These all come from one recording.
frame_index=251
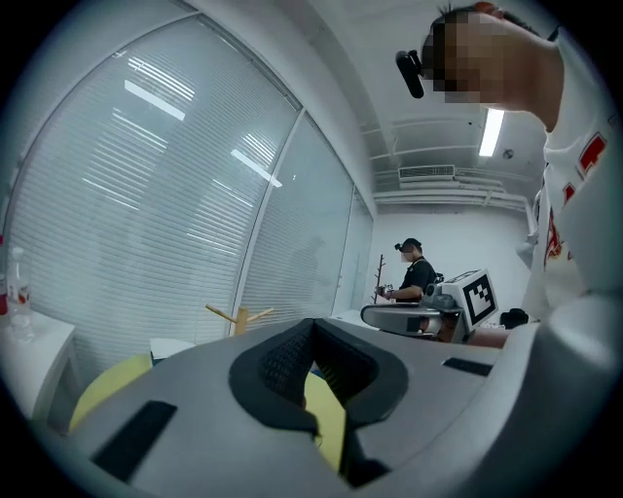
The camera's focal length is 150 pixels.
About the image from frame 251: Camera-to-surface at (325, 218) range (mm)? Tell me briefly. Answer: Approximately 1256mm.
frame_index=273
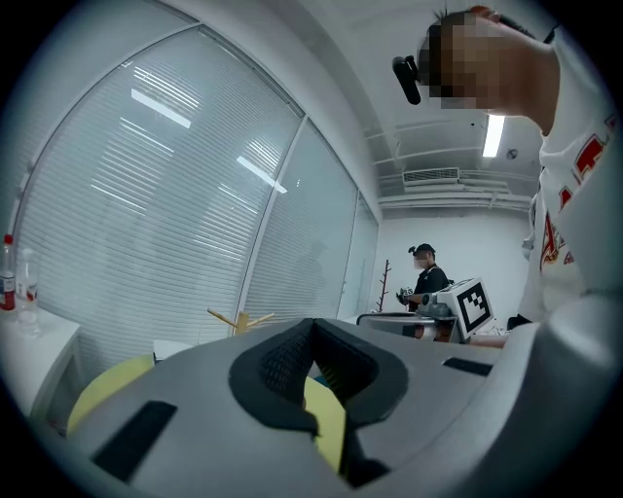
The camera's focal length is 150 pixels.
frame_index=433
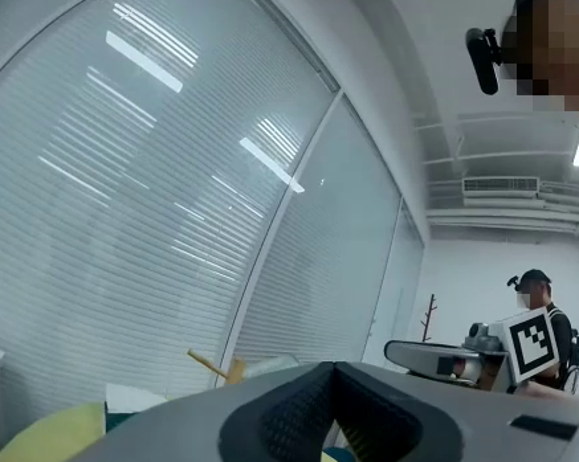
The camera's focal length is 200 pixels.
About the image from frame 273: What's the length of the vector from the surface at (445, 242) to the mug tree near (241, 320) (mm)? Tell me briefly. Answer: I'd say 2988mm.
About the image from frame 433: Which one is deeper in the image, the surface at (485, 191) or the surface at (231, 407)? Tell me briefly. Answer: The surface at (485, 191) is further away.
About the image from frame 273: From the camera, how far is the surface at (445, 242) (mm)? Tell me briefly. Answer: 2004mm or so.
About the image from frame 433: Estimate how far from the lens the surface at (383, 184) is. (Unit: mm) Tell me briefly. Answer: 1431mm.
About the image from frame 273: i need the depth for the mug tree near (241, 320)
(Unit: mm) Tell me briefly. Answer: I'd estimate 261mm.
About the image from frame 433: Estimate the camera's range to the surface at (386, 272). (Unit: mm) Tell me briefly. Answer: It's about 1442mm away.
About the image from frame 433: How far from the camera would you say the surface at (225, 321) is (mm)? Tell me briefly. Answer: Around 667mm.
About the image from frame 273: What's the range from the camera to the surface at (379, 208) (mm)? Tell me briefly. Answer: 2567mm from the camera.
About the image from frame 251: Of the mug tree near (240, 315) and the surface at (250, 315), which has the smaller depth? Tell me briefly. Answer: The mug tree near (240, 315).
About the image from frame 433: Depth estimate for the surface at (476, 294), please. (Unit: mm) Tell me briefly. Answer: That's 1644mm.
